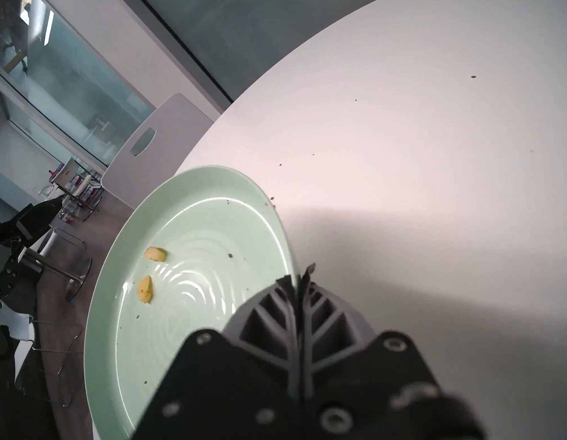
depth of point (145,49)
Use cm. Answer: 101.9 cm.
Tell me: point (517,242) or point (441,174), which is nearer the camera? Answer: Point (517,242).
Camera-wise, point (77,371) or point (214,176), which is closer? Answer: Point (214,176).
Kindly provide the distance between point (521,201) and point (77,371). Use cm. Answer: 286.4 cm.
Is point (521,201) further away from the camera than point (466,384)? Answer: Yes.
